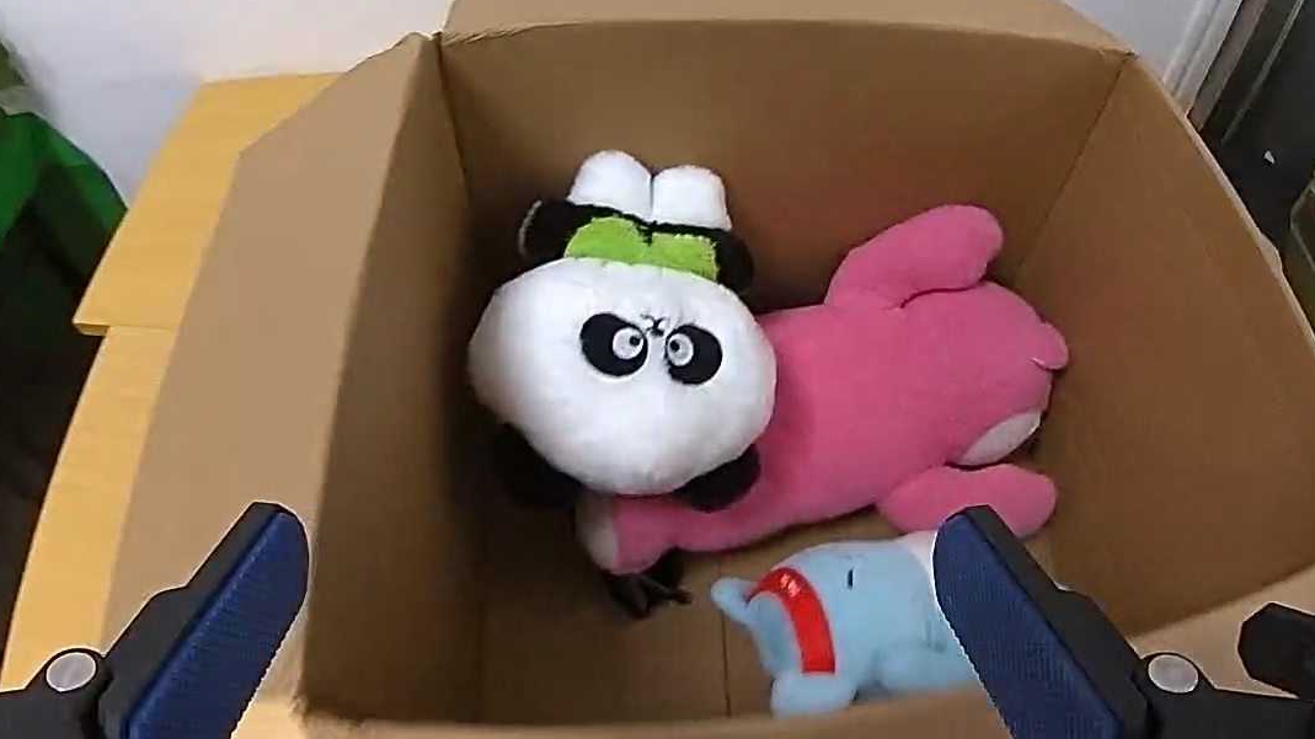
Question: Judging by the image, how wide do you think the panda plush at (621, 364) is?
Answer: About 5.8 in.

Question: Which has the lower depth value, the pink plush at (915, 375) or the red collar at (800, 598)?
Answer: The red collar.

Question: How far does the panda plush at (621, 364) lie from the point of view of this shot?
Answer: About 13.9 in.

